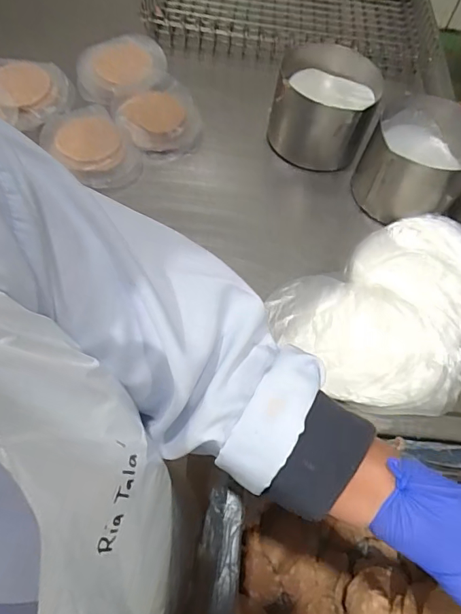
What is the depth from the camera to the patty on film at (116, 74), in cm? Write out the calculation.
Edges: (77, 88), (163, 51)
Physical span across the view ≈ 14.4 cm
Span in the image = √((163 − 77)² + (88 − 51)²) = 94 px
Focal length ≈ 450 px
Distance from the camera = focal length × physical span / span in the image = 450 × 14.4 / 94 = 68.9 cm
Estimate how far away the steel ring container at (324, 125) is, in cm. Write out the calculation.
Edges: (323, 43), (323, 172)
Physical span across the view ≈ 18.7 cm
Span in the image = 172 − 43 = 129 px
Distance from the camera = focal length × physical span / span in the image = 450 × 18.7 / 129 = 65.2 cm
